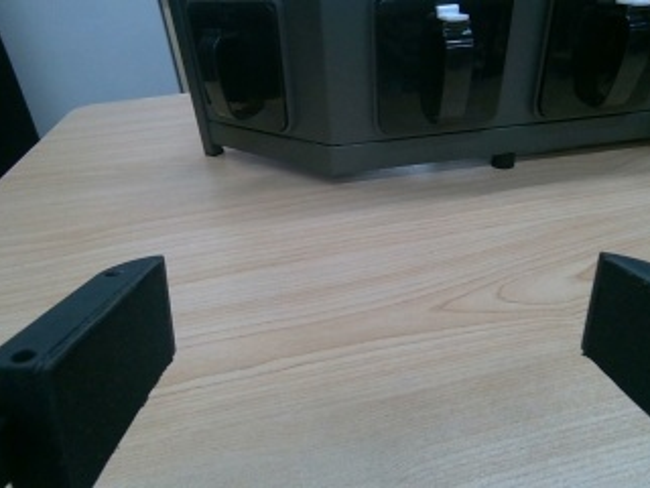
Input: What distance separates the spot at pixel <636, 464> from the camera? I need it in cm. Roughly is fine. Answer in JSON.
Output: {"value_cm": 14}
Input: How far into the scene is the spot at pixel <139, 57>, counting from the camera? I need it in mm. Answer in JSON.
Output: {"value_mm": 1328}
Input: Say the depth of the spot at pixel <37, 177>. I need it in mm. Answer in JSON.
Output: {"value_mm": 372}
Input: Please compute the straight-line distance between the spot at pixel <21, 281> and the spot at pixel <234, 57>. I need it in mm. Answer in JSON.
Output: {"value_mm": 187}
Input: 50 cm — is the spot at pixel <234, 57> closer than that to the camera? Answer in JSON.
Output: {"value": true}
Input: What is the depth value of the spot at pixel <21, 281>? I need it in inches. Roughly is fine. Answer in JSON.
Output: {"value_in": 10}
